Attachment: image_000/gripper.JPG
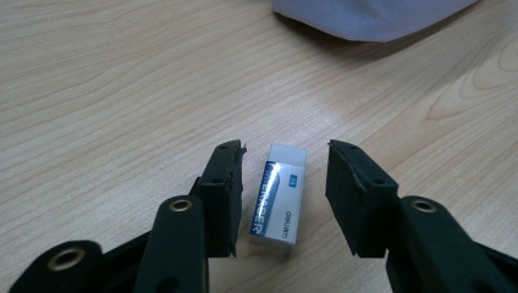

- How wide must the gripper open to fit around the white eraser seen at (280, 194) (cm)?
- I'd say 1.8 cm.
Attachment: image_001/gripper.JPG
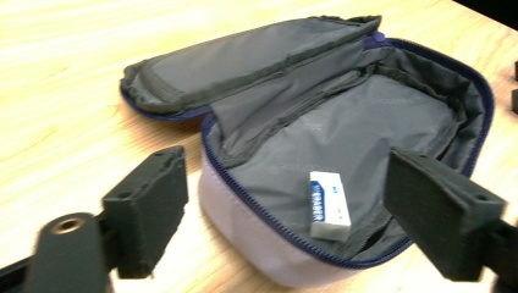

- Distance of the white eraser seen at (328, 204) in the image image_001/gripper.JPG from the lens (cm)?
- Close to 13.6 cm.
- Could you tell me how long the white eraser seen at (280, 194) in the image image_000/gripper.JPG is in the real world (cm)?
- That's around 4.3 cm.
